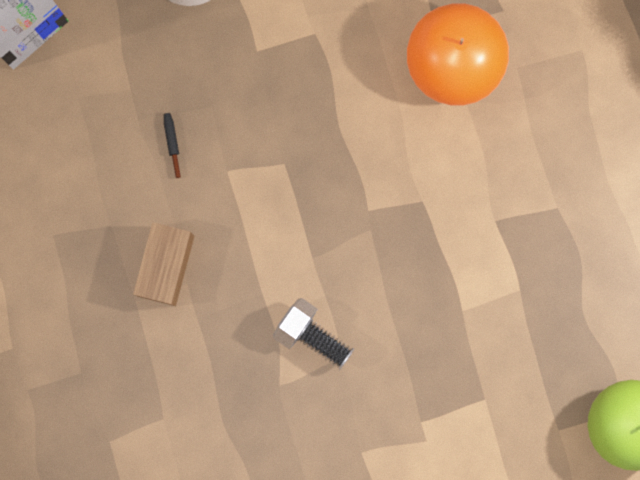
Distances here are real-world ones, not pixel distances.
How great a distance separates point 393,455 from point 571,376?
0.142m

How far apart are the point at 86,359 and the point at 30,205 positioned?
4.83 inches

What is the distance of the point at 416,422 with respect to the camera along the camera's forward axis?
1027 millimetres

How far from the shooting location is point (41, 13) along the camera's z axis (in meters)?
1.011

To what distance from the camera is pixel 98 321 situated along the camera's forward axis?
3.414 ft

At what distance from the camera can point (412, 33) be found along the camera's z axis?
1.014 m

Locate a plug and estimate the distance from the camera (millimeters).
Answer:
(172, 142), 1046 millimeters

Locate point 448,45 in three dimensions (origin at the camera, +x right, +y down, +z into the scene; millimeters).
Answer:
(90, -136, 988)

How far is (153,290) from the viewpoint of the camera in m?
1.015

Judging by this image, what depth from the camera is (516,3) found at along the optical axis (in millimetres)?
1058

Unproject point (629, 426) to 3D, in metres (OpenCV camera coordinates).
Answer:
(0.212, 0.128, 0.966)

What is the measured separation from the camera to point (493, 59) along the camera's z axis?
0.993 meters

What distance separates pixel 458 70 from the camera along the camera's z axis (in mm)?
989

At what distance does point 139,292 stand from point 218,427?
0.115 metres

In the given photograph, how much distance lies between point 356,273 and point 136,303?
0.538ft

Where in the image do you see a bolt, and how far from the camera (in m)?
(309, 333), 1.013 m

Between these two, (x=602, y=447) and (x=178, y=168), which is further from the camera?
(x=178, y=168)

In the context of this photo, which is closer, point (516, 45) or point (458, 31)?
point (458, 31)
